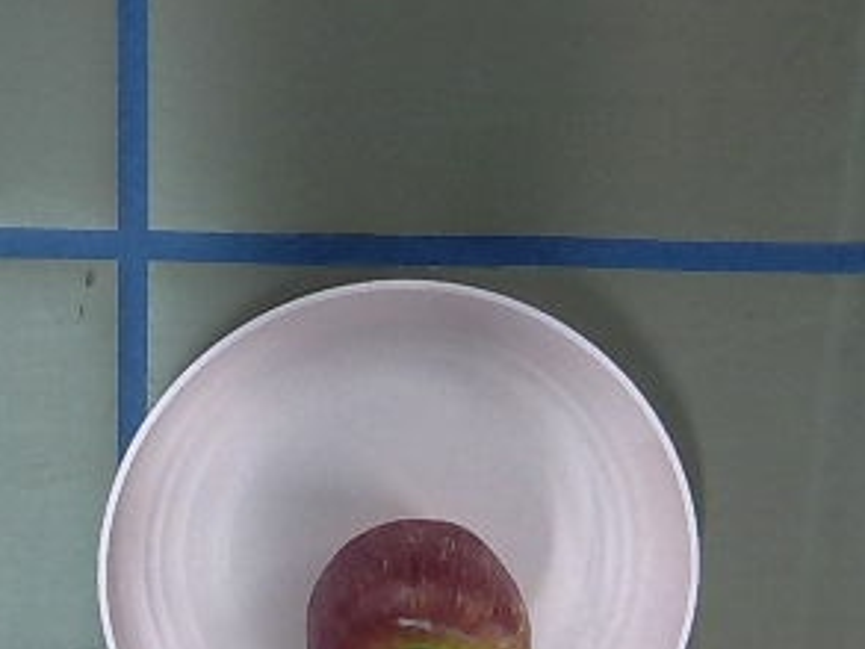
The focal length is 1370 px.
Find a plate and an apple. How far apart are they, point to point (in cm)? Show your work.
Plate: pixel (258, 544), depth ≈ 47.5 cm
Apple: pixel (423, 644), depth ≈ 41.1 cm
Gap across the image ≈ 5.5 cm
Depth gap = 47.5 - 41.1 = 6.4 cm
Total distance = sqrt(gap across the image^2 + depth gap^2) = sqrt(5.5^2 + 6.4^2) = 8.4 cm
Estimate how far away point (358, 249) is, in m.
0.460
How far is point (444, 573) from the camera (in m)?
0.418
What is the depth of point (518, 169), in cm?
45.4
